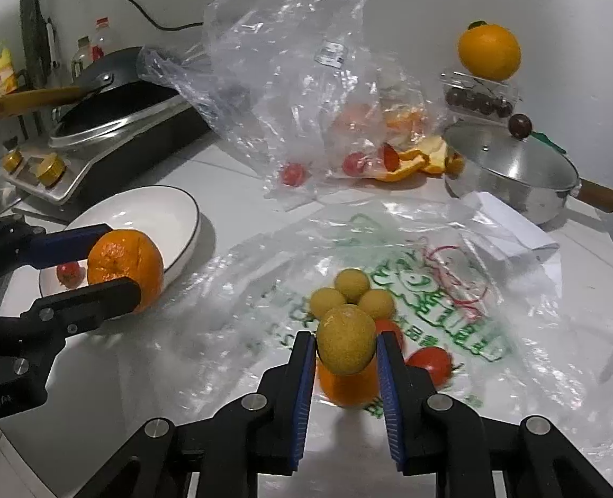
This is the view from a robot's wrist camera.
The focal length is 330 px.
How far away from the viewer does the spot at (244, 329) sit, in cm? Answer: It's 22 cm away.
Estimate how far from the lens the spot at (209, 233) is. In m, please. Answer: Approximately 0.32 m.
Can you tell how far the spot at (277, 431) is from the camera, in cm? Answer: About 7 cm from the camera.
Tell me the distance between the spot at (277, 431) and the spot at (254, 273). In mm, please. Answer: 193 mm
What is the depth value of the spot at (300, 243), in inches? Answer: The depth is 10 in.
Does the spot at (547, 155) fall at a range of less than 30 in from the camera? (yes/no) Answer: Yes
